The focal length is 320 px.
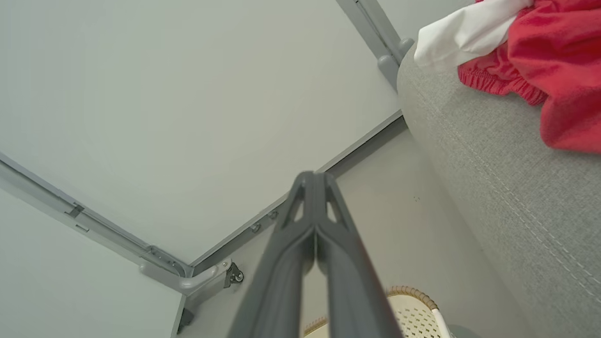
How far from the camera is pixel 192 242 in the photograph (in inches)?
43.42

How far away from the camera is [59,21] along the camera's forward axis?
0.70 m

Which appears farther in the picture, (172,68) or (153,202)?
(153,202)

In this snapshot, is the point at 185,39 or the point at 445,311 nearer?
the point at 445,311

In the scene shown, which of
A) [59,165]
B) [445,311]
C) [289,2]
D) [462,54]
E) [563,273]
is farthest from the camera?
[59,165]

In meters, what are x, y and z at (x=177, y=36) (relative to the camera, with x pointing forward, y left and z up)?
(0.742, 0.298, 0.320)

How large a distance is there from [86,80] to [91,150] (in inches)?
8.24

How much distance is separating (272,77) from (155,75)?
0.30m

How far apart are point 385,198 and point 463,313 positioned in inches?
13.17

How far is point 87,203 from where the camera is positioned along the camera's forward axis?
0.98 meters

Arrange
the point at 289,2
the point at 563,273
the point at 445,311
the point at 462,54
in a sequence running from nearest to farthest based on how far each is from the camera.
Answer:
the point at 563,273, the point at 462,54, the point at 445,311, the point at 289,2

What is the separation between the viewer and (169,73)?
788mm

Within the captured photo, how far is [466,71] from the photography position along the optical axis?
0.29 meters

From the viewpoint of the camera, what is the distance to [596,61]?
0.19 m

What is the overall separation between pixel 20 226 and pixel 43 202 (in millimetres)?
103

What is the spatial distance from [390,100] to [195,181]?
62.6 centimetres

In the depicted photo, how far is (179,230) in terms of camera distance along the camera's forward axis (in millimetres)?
1073

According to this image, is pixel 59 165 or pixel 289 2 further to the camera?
pixel 59 165

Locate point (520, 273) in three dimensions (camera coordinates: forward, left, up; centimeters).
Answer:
(24.3, -17.2, -8.2)

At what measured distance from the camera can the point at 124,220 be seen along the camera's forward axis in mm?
1031

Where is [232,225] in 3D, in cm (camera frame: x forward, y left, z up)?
(107.5, 23.1, -19.3)

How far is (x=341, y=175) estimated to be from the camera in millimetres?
1005

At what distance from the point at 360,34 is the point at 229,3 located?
32.3 centimetres
